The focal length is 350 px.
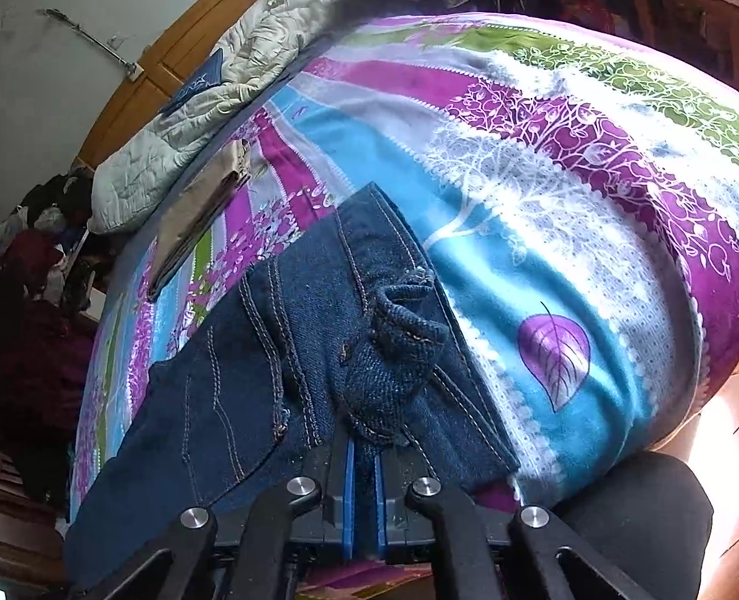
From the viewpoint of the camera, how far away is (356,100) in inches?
16.38

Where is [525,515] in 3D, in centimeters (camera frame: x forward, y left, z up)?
(6.1, -3.5, -4.7)

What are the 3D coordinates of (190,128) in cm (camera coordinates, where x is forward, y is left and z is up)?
(94.3, 59.0, 58.5)

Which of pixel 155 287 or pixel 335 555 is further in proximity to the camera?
pixel 155 287

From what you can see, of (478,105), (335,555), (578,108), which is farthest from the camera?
(478,105)

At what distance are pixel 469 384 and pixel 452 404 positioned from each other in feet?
0.044

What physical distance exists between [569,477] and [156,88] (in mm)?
1763

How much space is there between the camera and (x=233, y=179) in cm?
51.2

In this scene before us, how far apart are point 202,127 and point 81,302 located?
0.863m

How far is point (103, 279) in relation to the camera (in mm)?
1195

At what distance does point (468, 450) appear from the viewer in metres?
0.126

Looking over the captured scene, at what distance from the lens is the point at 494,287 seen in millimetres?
172

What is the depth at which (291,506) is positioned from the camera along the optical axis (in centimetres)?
6.6

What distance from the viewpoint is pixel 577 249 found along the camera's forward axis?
153mm

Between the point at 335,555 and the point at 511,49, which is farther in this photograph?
the point at 511,49

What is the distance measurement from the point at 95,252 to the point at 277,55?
1.094m

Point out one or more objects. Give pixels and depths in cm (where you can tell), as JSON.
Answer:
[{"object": "folded tan garment", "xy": [204, 207], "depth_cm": 52.0}, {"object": "grey quilt", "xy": [210, 118], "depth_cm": 92.8}, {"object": "wooden headboard", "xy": [181, 55]}]

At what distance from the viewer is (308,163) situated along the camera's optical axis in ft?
1.308
